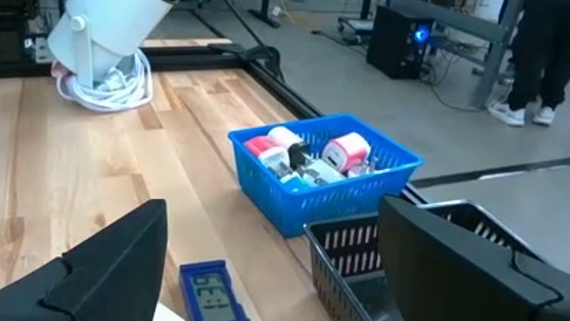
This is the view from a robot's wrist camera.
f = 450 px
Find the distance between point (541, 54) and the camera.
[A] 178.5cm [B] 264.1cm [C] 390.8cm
B
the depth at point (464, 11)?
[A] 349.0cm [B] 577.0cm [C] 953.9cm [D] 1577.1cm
A
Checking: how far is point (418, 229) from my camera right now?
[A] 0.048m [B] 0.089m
B
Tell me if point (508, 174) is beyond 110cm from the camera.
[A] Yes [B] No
A
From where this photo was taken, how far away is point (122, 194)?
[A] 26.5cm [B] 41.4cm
B
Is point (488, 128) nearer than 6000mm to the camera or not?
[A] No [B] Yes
B
